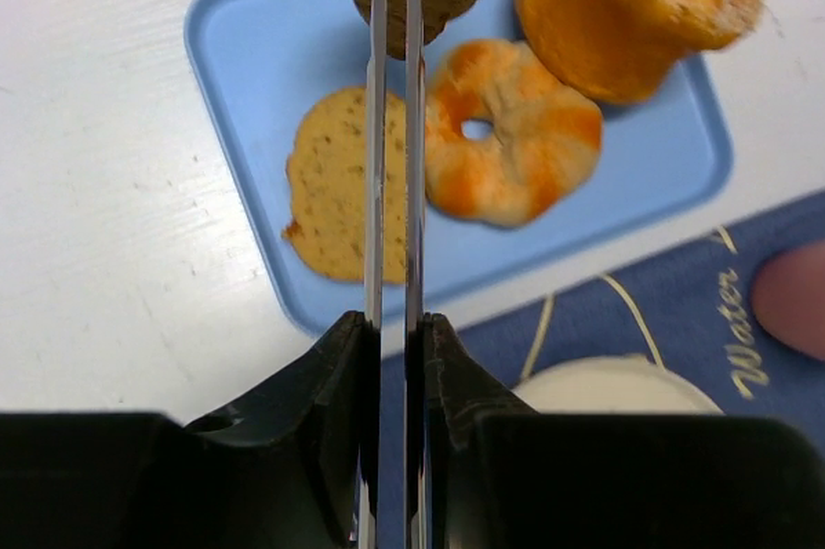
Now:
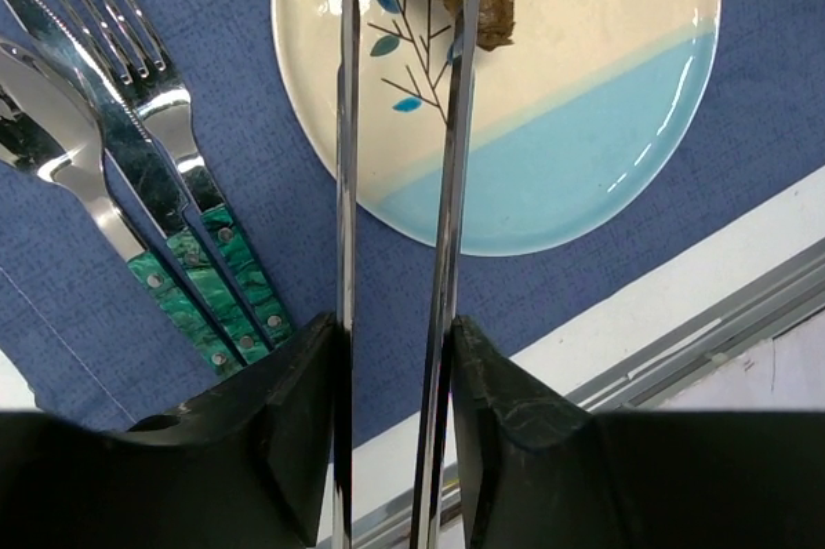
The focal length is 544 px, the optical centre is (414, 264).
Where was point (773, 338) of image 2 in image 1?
out of view
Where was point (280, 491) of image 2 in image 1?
on the gripper
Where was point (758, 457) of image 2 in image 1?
on the gripper
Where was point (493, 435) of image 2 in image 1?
on the gripper
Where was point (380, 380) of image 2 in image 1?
out of view
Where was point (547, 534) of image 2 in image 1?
on the gripper
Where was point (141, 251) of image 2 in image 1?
out of view
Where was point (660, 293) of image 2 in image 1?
out of view
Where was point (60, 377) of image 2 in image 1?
out of view
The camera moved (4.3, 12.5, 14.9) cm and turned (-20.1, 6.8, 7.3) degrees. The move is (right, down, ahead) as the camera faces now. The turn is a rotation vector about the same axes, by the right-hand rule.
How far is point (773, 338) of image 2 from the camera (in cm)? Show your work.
In image 1: out of view, so can't triangulate
Depth by eye ≈ 35.2 cm
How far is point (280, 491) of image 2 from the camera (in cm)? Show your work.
In image 1: it moves with the camera, so can't triangulate
Depth by eye ≈ 8.8 cm
